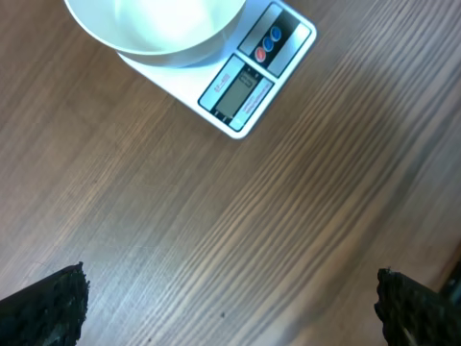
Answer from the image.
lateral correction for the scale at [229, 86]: left
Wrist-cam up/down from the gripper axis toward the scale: up
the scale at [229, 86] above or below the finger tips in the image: above
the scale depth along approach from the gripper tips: 26 cm
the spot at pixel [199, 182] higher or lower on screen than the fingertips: higher
